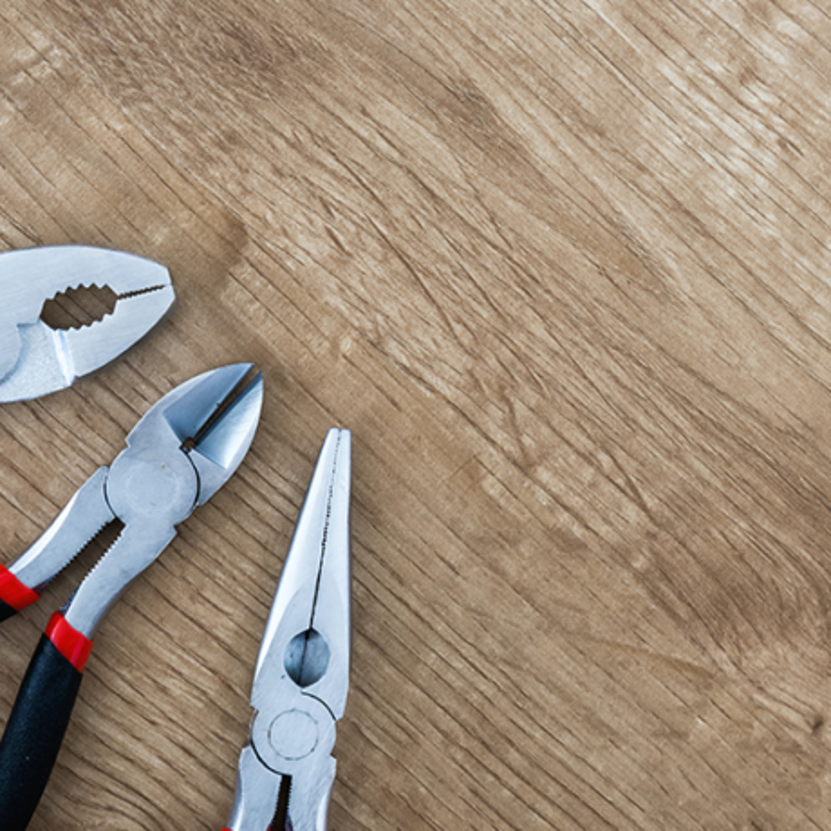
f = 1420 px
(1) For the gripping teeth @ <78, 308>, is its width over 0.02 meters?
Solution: no
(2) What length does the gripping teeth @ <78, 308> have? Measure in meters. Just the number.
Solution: 0.016
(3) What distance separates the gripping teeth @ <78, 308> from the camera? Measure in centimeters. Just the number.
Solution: 28.3
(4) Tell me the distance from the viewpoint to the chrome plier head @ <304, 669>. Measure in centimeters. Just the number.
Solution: 27.5
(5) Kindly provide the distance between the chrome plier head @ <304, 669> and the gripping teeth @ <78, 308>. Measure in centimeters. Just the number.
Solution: 8.4
